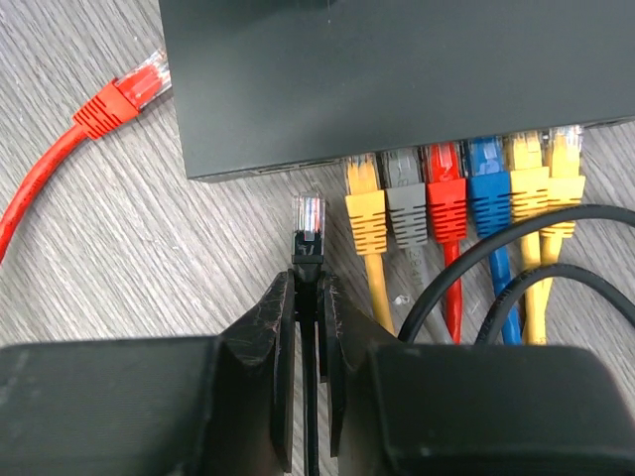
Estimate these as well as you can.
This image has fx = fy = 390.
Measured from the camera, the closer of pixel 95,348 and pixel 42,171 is pixel 95,348.
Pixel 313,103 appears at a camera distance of 4.8 in.
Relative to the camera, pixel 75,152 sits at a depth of 6.0 in.
